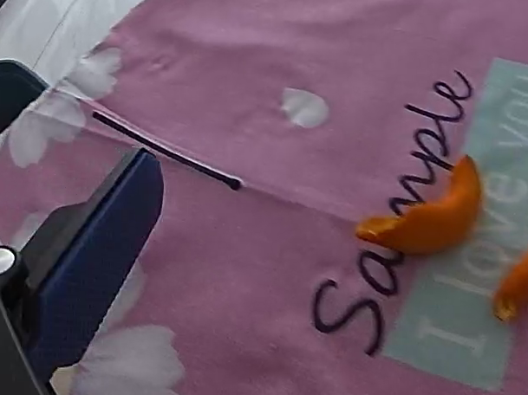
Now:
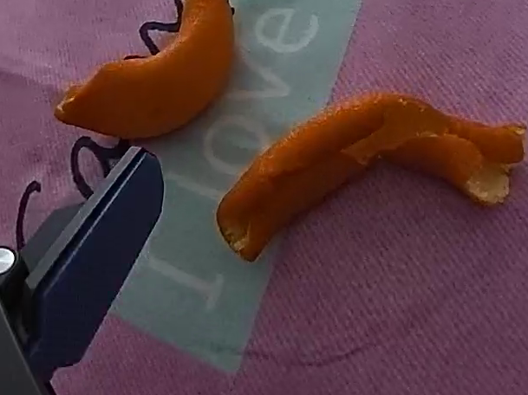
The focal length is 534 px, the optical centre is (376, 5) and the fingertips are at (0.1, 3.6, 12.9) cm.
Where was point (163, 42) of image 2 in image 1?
[423, 191]
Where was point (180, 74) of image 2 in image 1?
[452, 217]
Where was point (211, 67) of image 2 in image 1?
[470, 213]
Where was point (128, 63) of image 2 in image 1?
[419, 208]
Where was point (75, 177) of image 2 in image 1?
[366, 278]
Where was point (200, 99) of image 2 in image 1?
[461, 231]
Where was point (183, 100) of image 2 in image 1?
[452, 231]
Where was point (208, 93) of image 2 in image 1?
[465, 227]
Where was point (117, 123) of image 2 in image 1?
[409, 244]
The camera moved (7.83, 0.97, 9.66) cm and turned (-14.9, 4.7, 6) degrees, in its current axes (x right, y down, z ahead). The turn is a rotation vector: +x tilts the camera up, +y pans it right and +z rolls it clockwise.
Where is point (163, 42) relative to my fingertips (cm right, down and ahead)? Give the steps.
In image 1: (423, 191)
Lens distortion: significant, but it mostly cancels in the depth
Corrected for the turn = (423, 191) rotated by (14.9, -4.7, -6) degrees = (389, 42)
Disparity in x = 389 − 163 = 226 px
Pixels from centre = 389 − 376 = 13 px
Depth = (focal length × move right − pixels from centre × move ahead) ÷ disparity = (534 × 7.83 − 13 × 9.66) ÷ 226 = (4181.22 − 125.58) ÷ 226 = 4055.64 ÷ 226 = 17.9 cm
Right of the camera ≈ -7.6 cm
Down from the camera ≈ 1.3 cm
Offset = (right, down, depth) − fingertips = (-7.6, 1.3, 17.9) − (0.1, 3.6, 12.9) = (-7.7, -2.3, 5.0) cm
Between the fingers? no
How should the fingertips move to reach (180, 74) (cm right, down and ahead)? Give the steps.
In image 1: (452, 217)
Lens distortion: too large to triangulate
Depth ≈ 14.1 cm
Right of the camera ≈ -5.4 cm
Down from the camera ≈ 2.0 cm
Offset = (right, down, depth) − fingertips = (-5.4, 2.0, 14.1) − (0.1, 3.6, 12.9) = (-5.5, -1.6, 1.2) cm
Between the fingers? no
